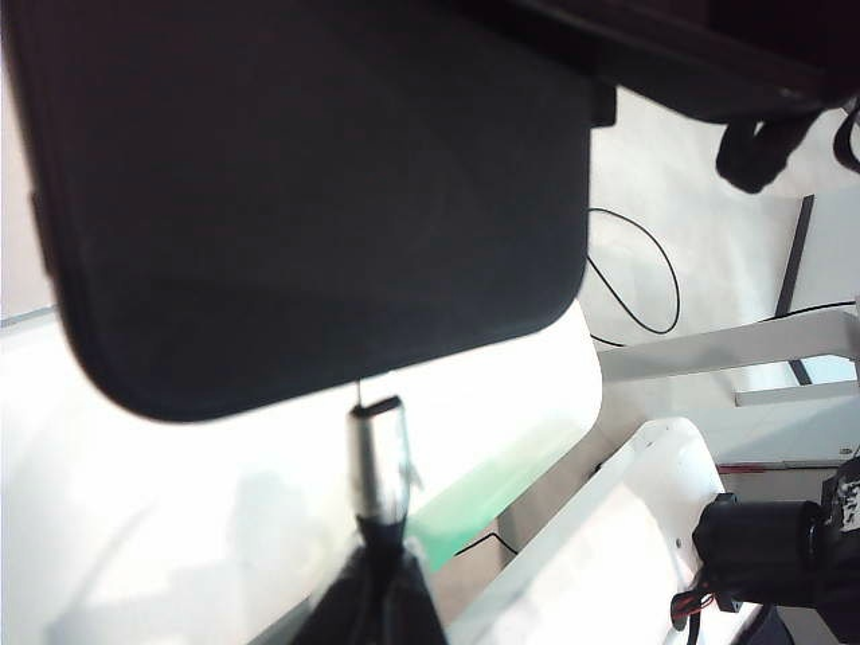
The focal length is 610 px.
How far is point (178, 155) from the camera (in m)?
0.066
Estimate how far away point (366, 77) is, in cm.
7.8
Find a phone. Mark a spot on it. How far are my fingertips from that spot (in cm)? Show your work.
Where the fingertips would meet: at (381, 568), depth: about 9.5 cm
Phone: at (311, 187), depth: about 7.6 cm
Forward = object depth - fingertip depth = 7.6 - 9.5 = -1.9 cm
Right of the fingertips: about -0.7 cm
Down from the fingertips: about -5.5 cm
Distance = sqrt(forward^2 + right^2 + down^2) = sqrt((-1.9)^2 + (-0.7)^2 + (-5.5)^2) = 5.9 cm
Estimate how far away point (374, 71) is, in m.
0.078
